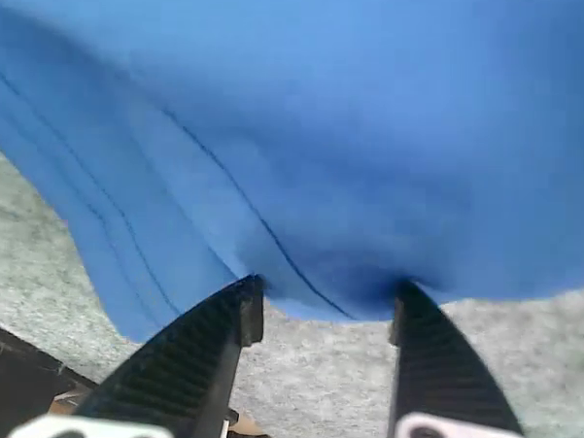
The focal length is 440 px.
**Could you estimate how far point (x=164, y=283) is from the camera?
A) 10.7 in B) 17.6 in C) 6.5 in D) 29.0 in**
C

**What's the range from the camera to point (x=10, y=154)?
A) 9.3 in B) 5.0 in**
B

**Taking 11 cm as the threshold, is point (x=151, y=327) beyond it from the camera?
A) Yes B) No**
A

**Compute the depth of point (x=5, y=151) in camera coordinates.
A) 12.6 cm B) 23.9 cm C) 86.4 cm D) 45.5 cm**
A

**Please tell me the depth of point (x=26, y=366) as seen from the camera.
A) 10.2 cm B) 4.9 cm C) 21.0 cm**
C

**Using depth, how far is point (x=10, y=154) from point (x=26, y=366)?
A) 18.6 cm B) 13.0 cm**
B

